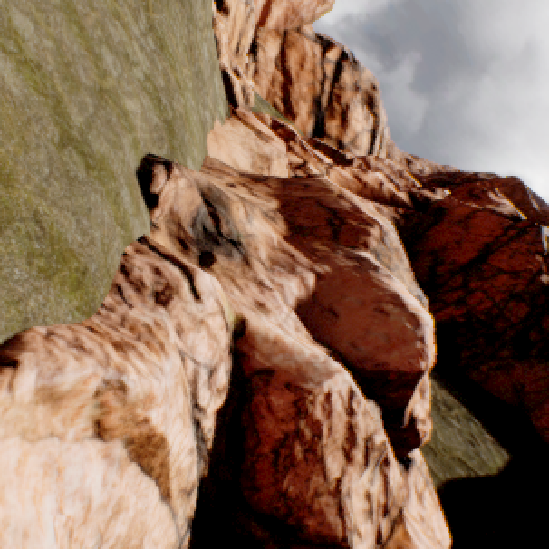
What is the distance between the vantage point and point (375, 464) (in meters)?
14.8

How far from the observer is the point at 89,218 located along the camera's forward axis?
1052 cm

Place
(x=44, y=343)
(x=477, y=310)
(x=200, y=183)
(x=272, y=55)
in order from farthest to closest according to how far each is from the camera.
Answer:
1. (x=272, y=55)
2. (x=477, y=310)
3. (x=200, y=183)
4. (x=44, y=343)

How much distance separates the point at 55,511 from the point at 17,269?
3453 mm

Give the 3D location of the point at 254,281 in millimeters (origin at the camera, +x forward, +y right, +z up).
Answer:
(15924, -626, -156)

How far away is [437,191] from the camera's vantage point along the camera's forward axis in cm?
4865

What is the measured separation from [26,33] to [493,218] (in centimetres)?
3623

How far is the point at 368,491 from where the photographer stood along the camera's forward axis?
1471cm

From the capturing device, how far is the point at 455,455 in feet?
86.1

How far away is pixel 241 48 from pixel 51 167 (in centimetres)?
3605

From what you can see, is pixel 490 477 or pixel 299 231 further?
pixel 490 477

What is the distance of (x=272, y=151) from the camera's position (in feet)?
98.2

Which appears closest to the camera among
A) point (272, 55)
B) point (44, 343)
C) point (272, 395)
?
point (44, 343)

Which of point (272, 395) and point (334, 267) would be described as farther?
point (334, 267)

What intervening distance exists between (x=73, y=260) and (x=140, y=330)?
70.2 inches

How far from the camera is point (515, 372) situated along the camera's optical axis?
117ft

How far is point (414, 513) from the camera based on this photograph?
1901 centimetres

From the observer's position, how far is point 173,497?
10.5 m

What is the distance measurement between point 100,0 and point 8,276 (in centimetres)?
1004

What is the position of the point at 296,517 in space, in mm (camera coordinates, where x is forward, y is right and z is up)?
(12866, 360, -5102)

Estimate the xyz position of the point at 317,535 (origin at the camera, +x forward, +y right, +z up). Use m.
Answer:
(13.08, 0.82, -5.54)

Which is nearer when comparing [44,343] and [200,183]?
[44,343]

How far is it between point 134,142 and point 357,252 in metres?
8.34
